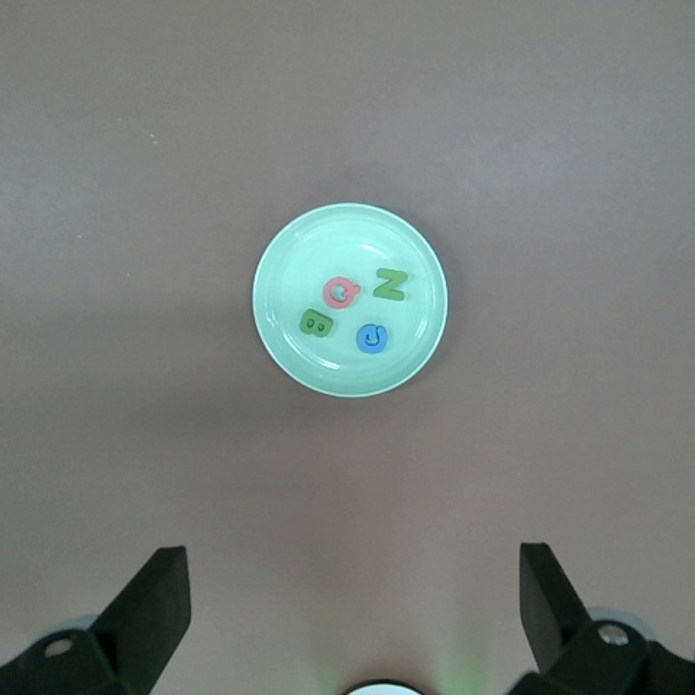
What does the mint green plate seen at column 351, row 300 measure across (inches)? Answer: My estimate is 7.7 in.
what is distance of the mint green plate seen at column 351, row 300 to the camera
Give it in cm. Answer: It's roughly 58.8 cm from the lens.
